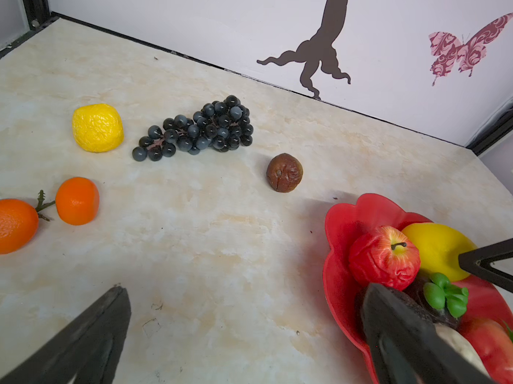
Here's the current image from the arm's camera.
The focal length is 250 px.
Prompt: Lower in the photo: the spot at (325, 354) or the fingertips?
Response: The spot at (325, 354).

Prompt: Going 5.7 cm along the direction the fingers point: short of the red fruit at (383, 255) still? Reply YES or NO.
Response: YES.

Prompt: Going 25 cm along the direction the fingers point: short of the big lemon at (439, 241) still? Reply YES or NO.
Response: NO.

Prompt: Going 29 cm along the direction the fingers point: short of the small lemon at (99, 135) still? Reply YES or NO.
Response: NO.

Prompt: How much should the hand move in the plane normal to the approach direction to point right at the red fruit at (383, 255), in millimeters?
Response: Right by 153 mm, down by 120 mm.

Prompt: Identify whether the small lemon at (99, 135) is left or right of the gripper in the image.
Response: Left.

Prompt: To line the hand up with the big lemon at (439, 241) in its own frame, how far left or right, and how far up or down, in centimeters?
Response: Right by 23.8 cm, down by 12.8 cm.

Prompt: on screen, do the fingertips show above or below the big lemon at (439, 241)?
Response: Below.

